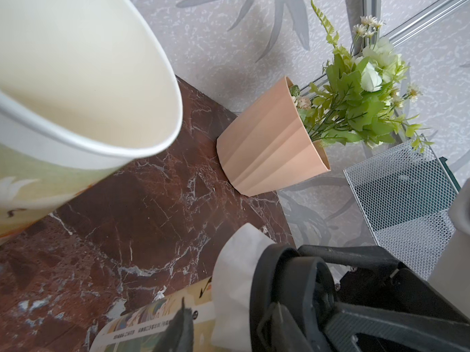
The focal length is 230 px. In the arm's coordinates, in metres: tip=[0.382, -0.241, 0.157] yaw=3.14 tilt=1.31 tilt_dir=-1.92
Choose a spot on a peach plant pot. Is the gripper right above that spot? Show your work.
Peach plant pot: at (269, 154)
Where the gripper would land: (61, 348)
Offset right in the image: about 0.187 m
Offset up in the image: about 0.286 m
Image right, in the arm's axes = (cos(yaw), sin(yaw)) = (cos(3.14), sin(3.14)) = (-1.000, 0.002)
Image up, in the arm's axes = (-sin(yaw), cos(yaw)) = (-0.002, -1.000)
Move = offset right * image right + offset up * image up = 0.187 * (-1.000, 0.002) + 0.286 * (-0.002, -1.000) = (-0.188, -0.286) m
New position = tip + move = (0.382, -0.241) + (-0.188, -0.286) = (0.194, -0.527) m
Length of the move = sqrt((-0.188)^2 + (-0.286)^2) = 0.342 m
Lined up (within 0.02 m)? 0.342 >= 0.02, so no
